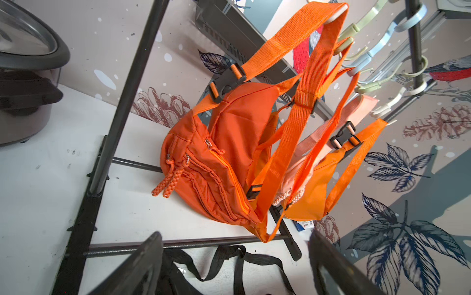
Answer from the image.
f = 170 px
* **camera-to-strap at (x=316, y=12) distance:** 24 cm
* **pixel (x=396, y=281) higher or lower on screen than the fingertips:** lower
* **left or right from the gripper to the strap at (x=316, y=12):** right
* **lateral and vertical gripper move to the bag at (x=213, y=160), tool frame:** 4 cm left; 8 cm down
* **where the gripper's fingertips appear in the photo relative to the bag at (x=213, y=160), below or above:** below
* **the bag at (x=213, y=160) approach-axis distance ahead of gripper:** 21 cm
